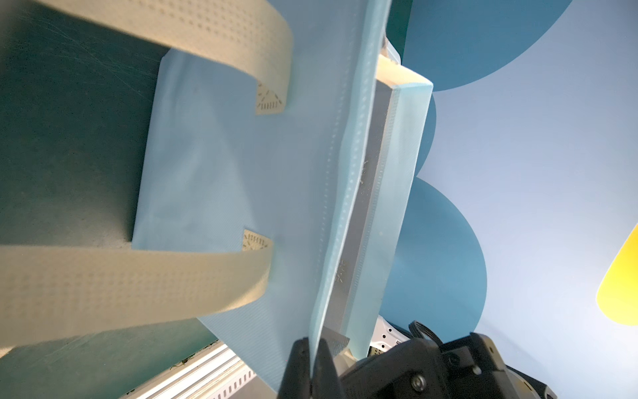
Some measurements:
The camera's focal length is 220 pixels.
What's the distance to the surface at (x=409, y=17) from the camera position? 23.0 inches
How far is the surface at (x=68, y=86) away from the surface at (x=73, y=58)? 0.9 inches
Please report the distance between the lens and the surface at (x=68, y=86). 7.9 inches
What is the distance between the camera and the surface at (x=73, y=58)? 7.9 inches
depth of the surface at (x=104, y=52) 8.3 inches
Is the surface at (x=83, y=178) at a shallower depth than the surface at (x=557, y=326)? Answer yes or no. yes
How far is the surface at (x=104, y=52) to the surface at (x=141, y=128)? 2.6 inches
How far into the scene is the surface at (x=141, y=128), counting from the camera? 9.7 inches
